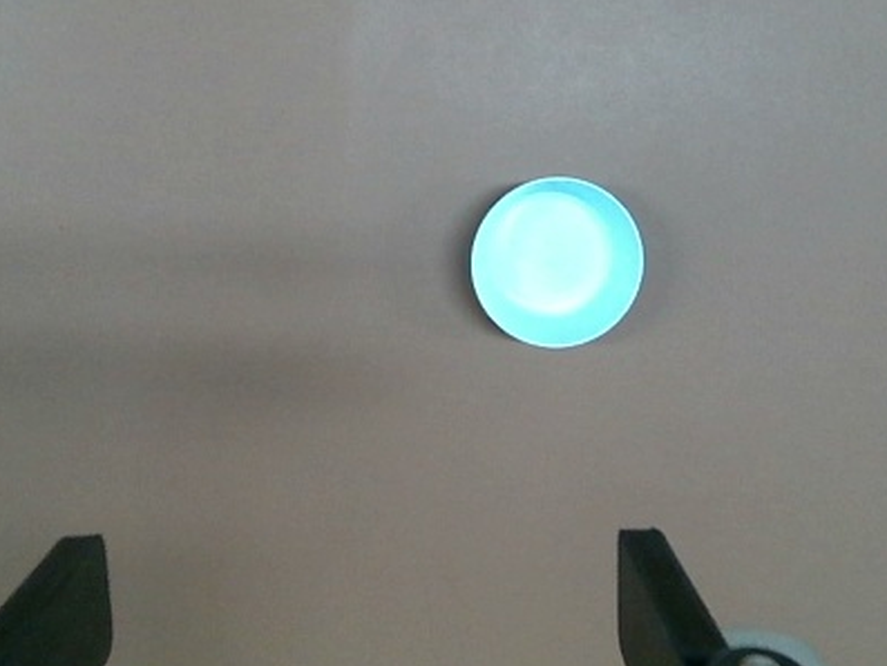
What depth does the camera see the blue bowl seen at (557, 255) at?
Its depth is about 63.9cm.
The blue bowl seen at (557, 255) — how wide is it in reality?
I'd put it at 12.1cm.
